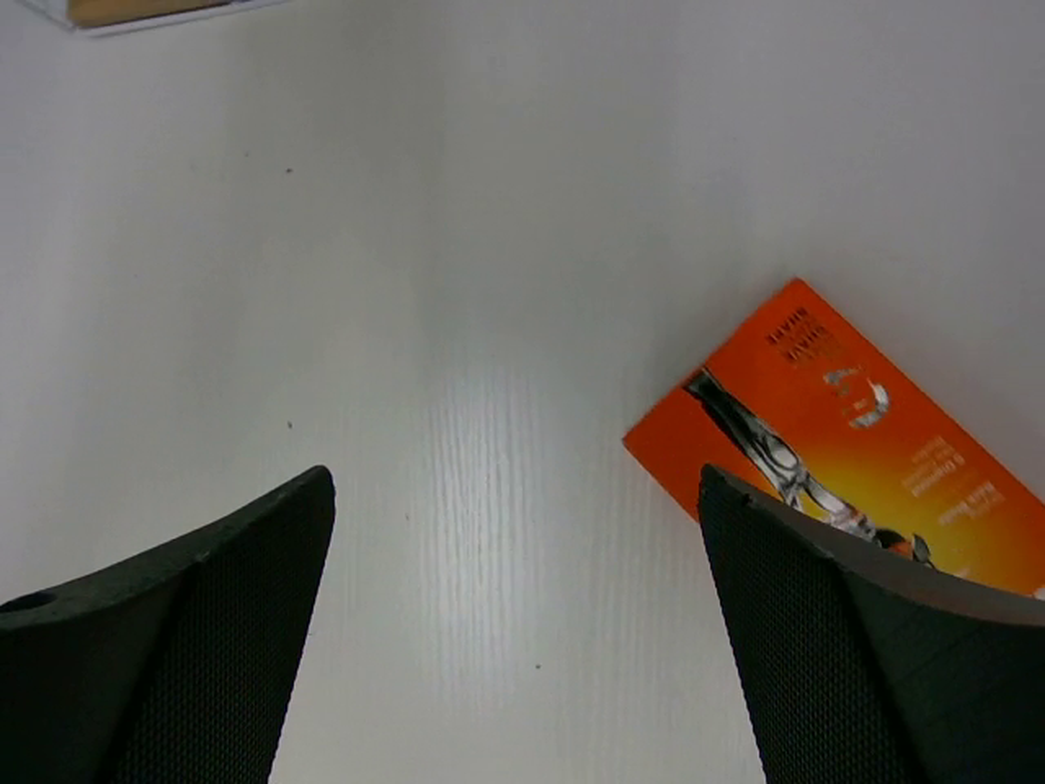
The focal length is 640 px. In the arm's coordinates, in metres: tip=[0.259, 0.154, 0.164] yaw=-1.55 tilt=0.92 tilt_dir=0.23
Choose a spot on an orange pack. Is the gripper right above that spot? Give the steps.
Orange pack: at (795, 407)
Where the gripper would land: (604, 446)
Error right in the picture ≈ 0.080 m
Error up in the picture ≈ 0.017 m
Picture right, in the arm's axes = (cos(yaw), sin(yaw)) = (cos(-1.55), sin(-1.55)) = (0.021, -1.000)
Picture up, in the arm's axes = (-sin(yaw), cos(yaw)) = (1.000, 0.021)
Move = error right · picture right + error up · picture up = 0.080 · (0.021, -1.000) + 0.017 · (1.000, 0.021) = (0.019, -0.080) m
Target = tip + move = (0.259, 0.154) + (0.019, -0.080) = (0.278, 0.074) m
Distance to move = √(0.019² + (-0.080)²) = 0.082 m
Lined up (within 0.02 m)? 0.082 ≥ 0.02, so no
